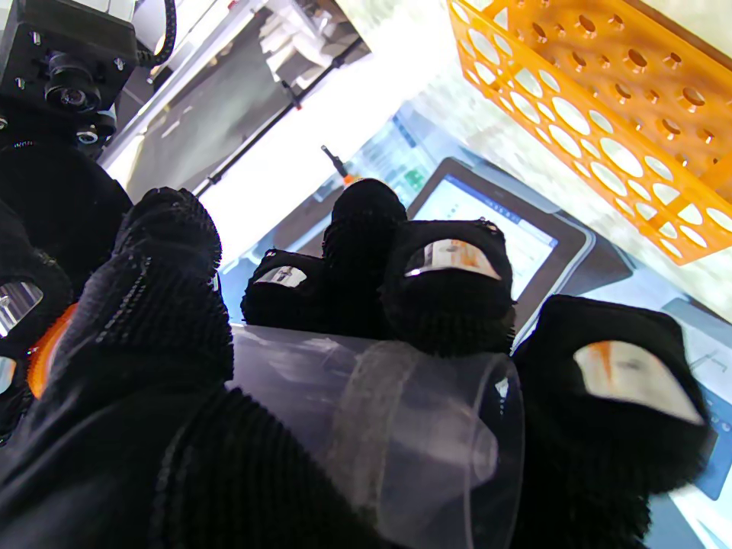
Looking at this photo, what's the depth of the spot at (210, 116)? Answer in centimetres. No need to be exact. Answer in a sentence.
Looking through the camera, the spot at (210, 116) is about 211 cm away.
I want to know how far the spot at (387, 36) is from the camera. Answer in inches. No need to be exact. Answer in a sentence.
The distance from the camera to the spot at (387, 36) is 28 in.
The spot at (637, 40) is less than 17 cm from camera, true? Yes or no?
No.
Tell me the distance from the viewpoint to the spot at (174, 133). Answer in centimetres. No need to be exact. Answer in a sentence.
The spot at (174, 133) lies at roughly 232 cm from the camera.
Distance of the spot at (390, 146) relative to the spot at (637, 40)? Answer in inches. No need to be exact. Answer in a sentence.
The distance from the spot at (637, 40) to the spot at (390, 146) is 37 in.
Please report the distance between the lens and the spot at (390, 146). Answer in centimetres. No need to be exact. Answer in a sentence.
Measured from the camera, the spot at (390, 146) is 114 cm away.
